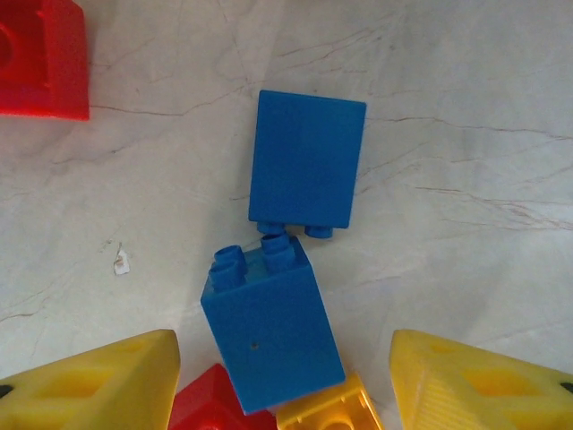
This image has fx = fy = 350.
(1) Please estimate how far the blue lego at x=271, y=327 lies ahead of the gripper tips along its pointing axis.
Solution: Approximately 0.6 cm.
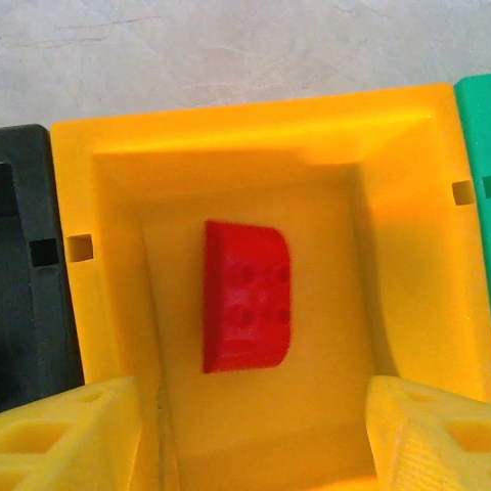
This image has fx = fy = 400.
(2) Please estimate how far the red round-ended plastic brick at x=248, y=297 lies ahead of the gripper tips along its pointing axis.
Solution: Approximately 5.4 cm.
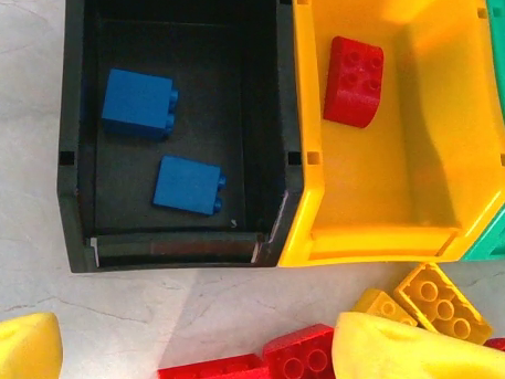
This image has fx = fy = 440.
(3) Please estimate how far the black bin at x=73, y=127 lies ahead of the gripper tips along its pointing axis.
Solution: Approximately 12.8 cm.
